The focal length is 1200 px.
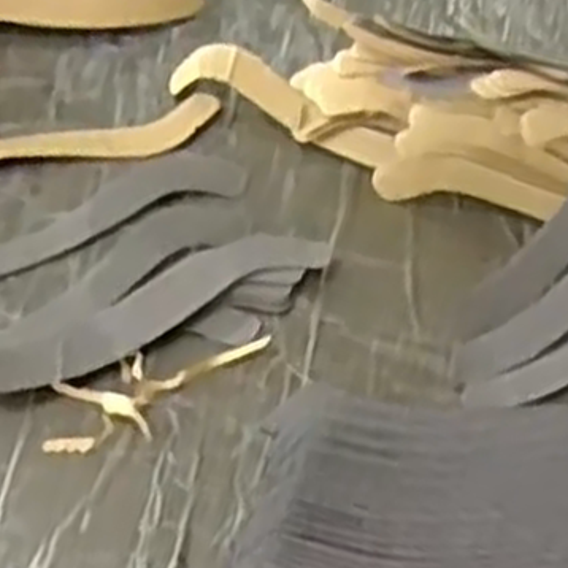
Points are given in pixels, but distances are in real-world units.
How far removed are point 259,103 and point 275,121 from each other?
0.01 meters

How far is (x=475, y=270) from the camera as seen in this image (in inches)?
20.45

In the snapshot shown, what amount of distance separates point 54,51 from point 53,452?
225 millimetres

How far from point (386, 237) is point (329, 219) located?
0.03 metres

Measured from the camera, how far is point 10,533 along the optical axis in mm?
456

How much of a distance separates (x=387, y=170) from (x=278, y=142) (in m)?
0.06

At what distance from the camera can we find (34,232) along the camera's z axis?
537 mm

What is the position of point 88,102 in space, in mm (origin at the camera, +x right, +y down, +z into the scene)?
(-94, -88, 581)

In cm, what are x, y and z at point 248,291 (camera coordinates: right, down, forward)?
(-1.5, 0.3, 51.1)

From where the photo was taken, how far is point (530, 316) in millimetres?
499

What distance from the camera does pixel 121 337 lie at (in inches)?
19.71

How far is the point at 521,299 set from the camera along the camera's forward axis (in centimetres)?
50.5

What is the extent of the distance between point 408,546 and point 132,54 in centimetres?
29.6

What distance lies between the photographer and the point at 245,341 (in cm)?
49.8

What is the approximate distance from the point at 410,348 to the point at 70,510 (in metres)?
0.15

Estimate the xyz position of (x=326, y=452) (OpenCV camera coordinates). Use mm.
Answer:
(16, 62, 447)

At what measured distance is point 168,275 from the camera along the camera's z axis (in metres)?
0.52

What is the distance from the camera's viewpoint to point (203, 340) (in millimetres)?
499
